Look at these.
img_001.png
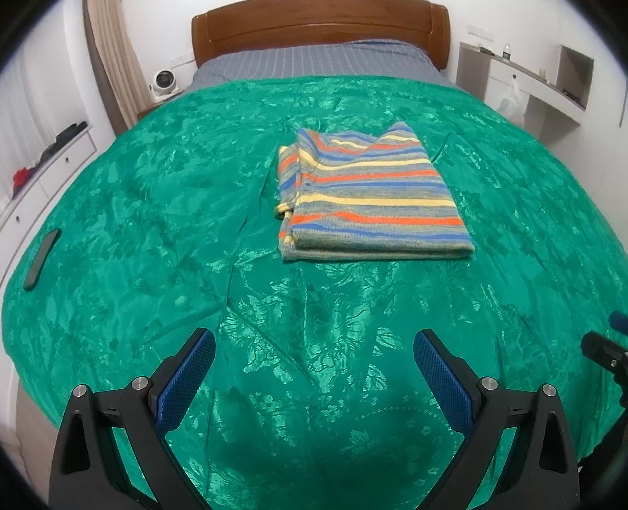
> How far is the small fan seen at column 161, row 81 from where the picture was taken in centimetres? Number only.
128.0
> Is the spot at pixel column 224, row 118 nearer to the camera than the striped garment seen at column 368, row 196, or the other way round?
striped garment seen at column 368, row 196
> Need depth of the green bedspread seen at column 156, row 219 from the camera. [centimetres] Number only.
28.3
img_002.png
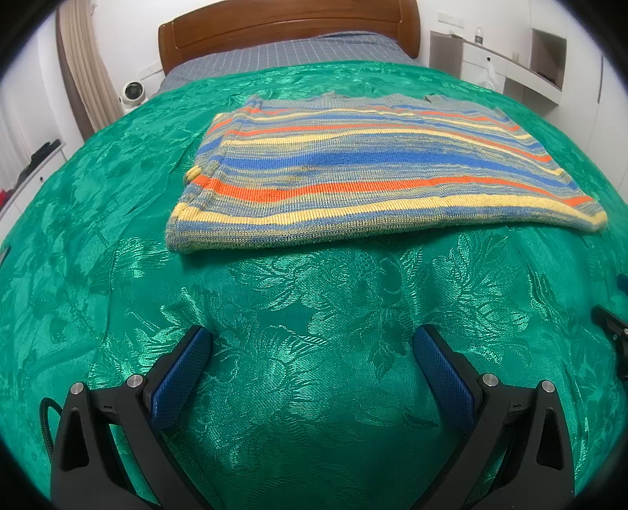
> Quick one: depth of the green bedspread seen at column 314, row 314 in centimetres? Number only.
9.8
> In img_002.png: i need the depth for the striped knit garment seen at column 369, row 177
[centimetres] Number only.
13.5
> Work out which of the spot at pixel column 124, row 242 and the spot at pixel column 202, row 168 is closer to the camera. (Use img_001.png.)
spot at pixel column 124, row 242
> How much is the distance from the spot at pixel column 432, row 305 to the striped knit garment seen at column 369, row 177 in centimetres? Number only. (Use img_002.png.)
8.2
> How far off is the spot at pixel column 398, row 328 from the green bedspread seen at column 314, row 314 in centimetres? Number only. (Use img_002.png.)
3.6
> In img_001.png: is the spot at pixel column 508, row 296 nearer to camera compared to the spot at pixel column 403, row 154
yes
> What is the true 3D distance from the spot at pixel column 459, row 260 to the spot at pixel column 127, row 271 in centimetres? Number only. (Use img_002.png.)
18.1
